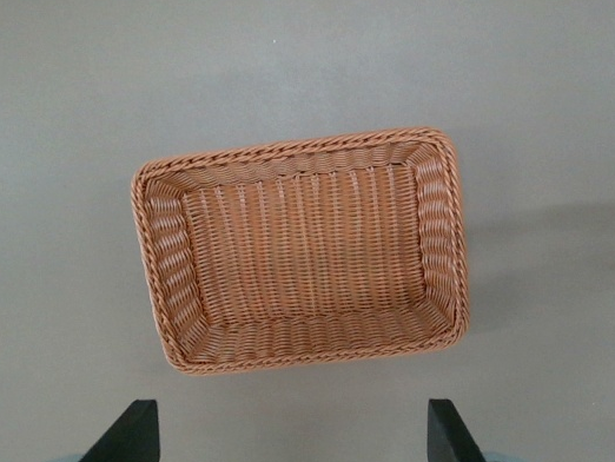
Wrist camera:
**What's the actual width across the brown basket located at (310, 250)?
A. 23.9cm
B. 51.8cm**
A

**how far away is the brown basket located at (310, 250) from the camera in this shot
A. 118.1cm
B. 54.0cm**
B

